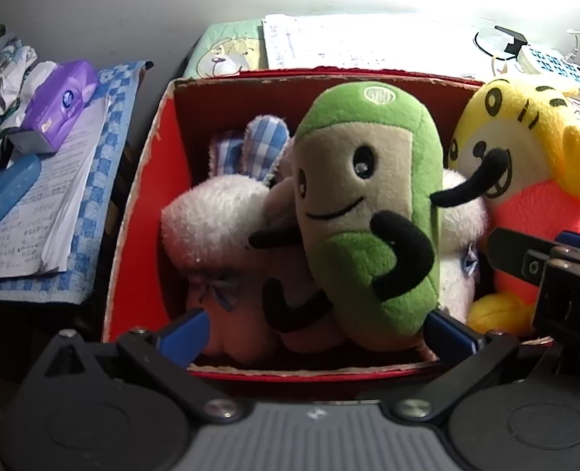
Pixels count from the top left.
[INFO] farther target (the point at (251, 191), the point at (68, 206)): point at (68, 206)
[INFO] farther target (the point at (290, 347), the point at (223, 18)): point at (223, 18)
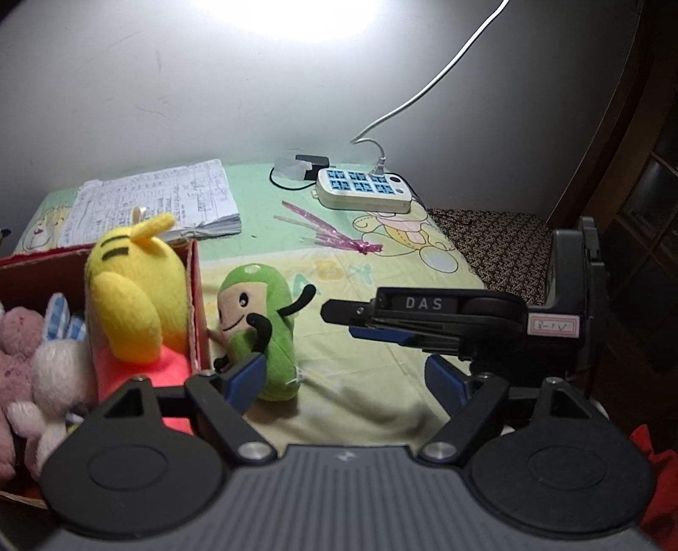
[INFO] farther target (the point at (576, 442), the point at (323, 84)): point at (323, 84)
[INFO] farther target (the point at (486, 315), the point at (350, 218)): point at (350, 218)
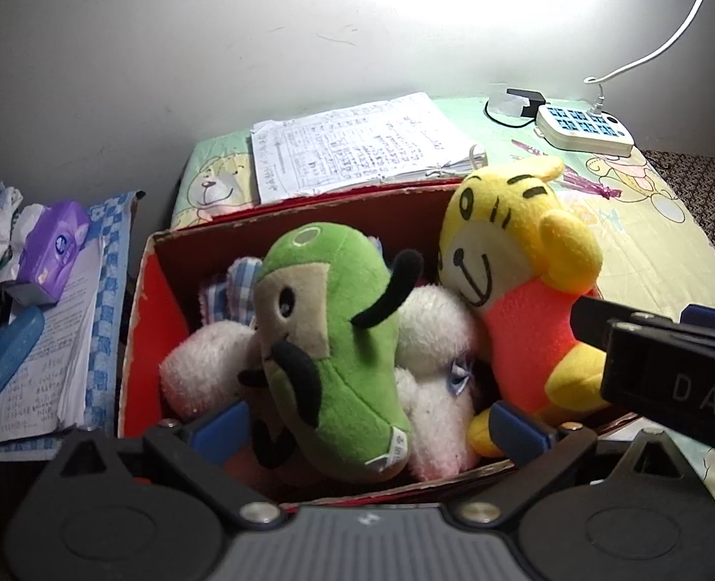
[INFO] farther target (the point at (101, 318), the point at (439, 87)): point at (439, 87)
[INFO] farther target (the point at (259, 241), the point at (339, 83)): point at (339, 83)
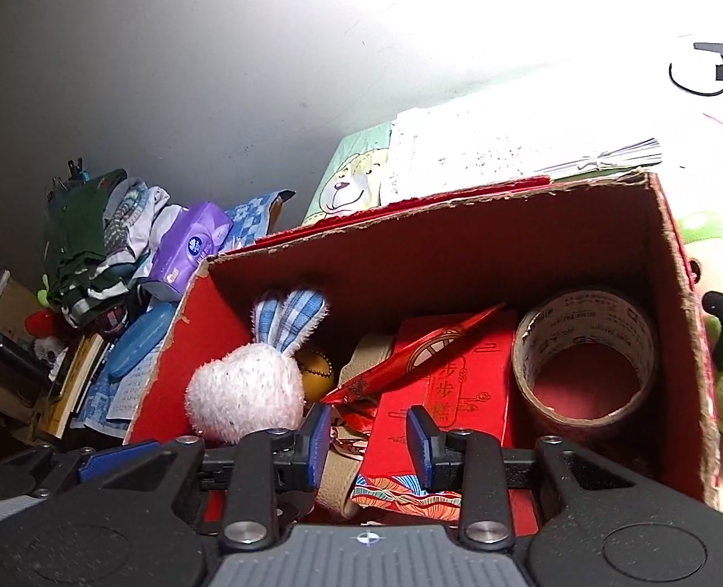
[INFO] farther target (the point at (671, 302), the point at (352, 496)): point at (352, 496)
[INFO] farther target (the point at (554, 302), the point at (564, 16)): point at (564, 16)
